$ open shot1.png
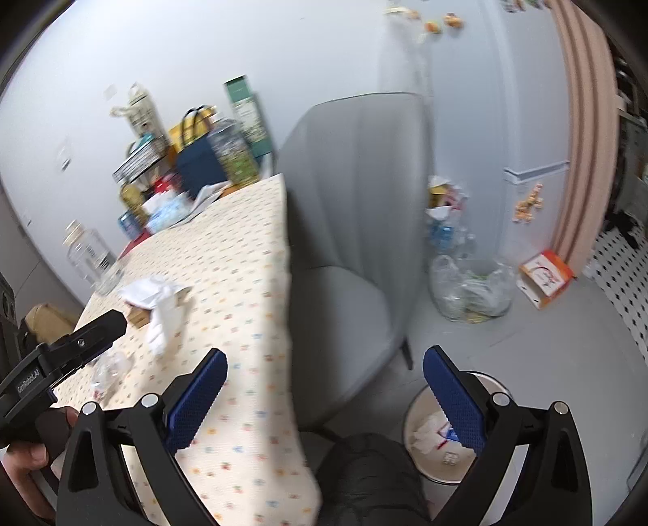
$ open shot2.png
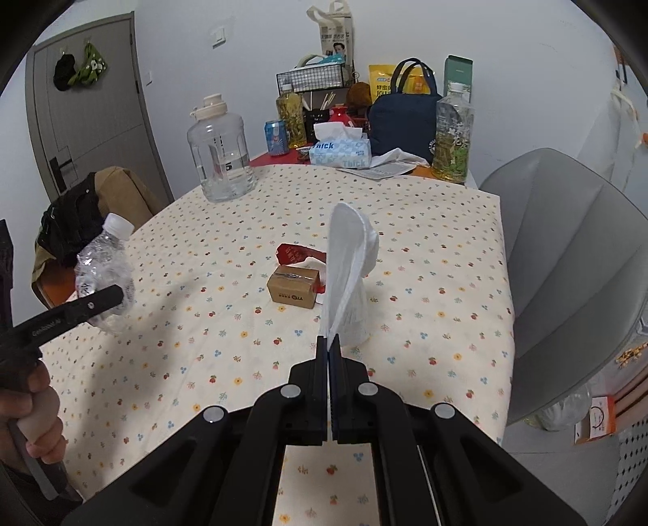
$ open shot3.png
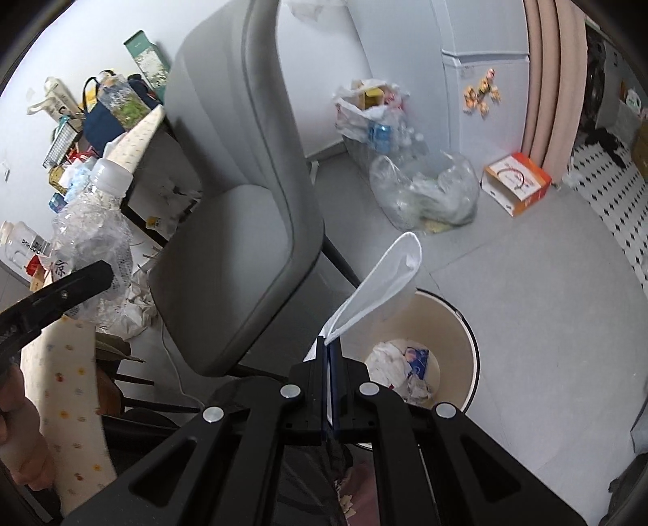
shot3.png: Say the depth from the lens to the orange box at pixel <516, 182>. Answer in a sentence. The depth at the orange box at pixel <516, 182> is 27 in.
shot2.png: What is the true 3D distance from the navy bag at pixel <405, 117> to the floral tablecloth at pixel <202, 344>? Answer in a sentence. The navy bag at pixel <405, 117> and the floral tablecloth at pixel <202, 344> are 24 in apart.
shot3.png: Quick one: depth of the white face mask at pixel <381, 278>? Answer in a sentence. From the lens, the white face mask at pixel <381, 278> is about 5 in away.
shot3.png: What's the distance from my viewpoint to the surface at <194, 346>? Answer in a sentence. The distance from the camera to the surface at <194, 346> comes out to 16 in.
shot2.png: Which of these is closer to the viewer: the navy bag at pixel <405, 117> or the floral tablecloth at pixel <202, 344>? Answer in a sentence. Comparing how far the navy bag at pixel <405, 117> and the floral tablecloth at pixel <202, 344> are from the camera, the nearer is the floral tablecloth.
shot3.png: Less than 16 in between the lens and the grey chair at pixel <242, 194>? Nope.
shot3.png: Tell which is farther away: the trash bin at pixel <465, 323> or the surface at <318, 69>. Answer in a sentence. Ranking the trash bin at pixel <465, 323> and the surface at <318, 69> by depth, the farther comes out as the surface at <318, 69>.
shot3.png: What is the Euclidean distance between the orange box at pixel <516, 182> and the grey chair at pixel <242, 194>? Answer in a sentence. Taking depth into account, the orange box at pixel <516, 182> and the grey chair at pixel <242, 194> are 37 in apart.
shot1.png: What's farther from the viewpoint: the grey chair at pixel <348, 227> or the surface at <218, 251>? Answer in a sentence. Comparing the grey chair at pixel <348, 227> with the surface at <218, 251>, the object at greater depth is the grey chair at pixel <348, 227>.
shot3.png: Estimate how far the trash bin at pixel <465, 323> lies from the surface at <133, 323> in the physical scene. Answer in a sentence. The 3D distance between the surface at <133, 323> and the trash bin at pixel <465, 323> comes to 63 in.
